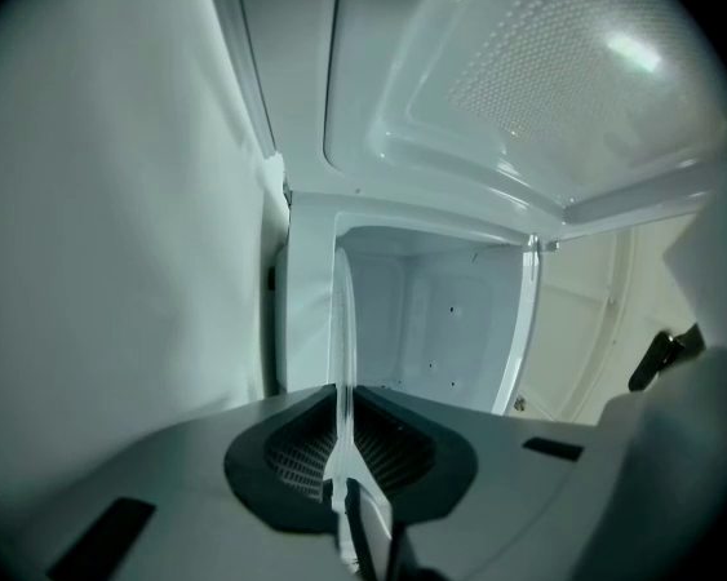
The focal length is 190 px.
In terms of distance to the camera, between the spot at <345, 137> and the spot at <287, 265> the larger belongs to the spot at <287, 265>.
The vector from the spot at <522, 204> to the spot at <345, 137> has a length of 0.11 metres.
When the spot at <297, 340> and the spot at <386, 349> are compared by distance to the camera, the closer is the spot at <297, 340>.
